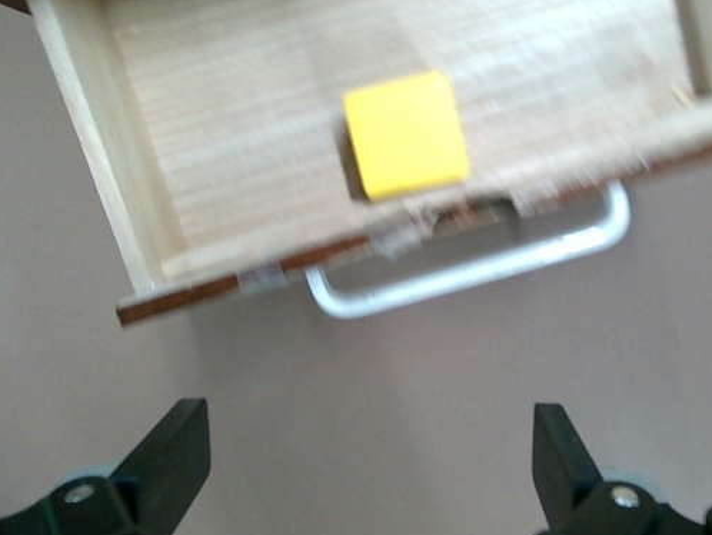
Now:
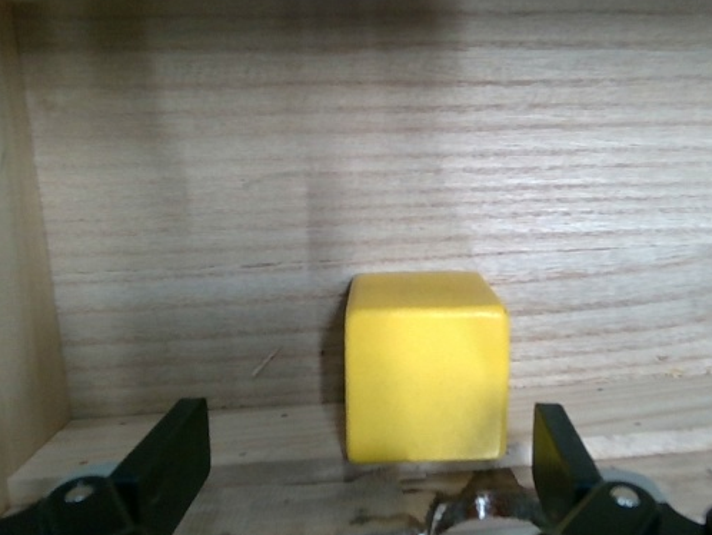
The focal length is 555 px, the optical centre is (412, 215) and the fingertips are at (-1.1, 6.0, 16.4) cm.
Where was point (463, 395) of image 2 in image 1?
[430, 136]
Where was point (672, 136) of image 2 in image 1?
out of view
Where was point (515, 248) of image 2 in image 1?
[458, 60]
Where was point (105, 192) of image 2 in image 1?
[177, 86]
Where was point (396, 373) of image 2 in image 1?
[383, 131]
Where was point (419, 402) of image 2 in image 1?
[402, 146]
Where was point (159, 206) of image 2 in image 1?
[213, 88]
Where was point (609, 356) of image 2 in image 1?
[550, 126]
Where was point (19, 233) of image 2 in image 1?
[131, 119]
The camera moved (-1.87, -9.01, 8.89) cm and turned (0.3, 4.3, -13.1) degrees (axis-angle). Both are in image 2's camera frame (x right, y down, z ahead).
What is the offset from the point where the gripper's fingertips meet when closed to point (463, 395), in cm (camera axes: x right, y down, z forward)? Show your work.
Match in image 1: (430, 136)
Lens distortion: small
Corrected for the turn = (430, 136) rotated by (-0.3, -4.3, 13.1) degrees = (406, 140)
Shift in y = 140 - 395 = -255 px
Pixels from centre = 140 - 215 = -75 px
Depth = (focal length · move down - pixels from centre · move ahead) / shift = (555 · (-9.01) - (-75) · 8.89) / (-255) = (-5000.55 - (-666.75)) / (-255) = -4333.8 / (-255) = 17.0 cm
Right of the camera = (x - centre x) · depth / focal length = (463 - 412) · 17.0 / 555 = 1.6 cm
Down from the camera = (y - centre y) · depth / focal length = (395 - 215) · 17.0 / 555 = 5.5 cm
Offset = (right, down, depth) - fingertips = (1.6, 5.5, 17.0) - (-1.1, 6.0, 16.4) = (2.7, -0.5, 0.6) cm
Is that point where the fingertips would close? maybe
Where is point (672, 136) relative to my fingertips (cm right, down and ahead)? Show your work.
Match in image 1: out of view, so can't triangulate
Depth ≈ 21.6 cm
Right of the camera = (x - centre x) · depth / focal length = (672 - 412) · 21.6 / 555 = 10.1 cm
Down from the camera = (y - centre y) · depth / focal length = (136 - 215) · 21.6 / 555 = -3.1 cm
Offset = (right, down, depth) - fingertips = (10.1, -3.1, 21.6) - (-1.1, 6.0, 16.4) = (11.2, -9.1, 5.2) cm
Is that point where the fingertips would close? no
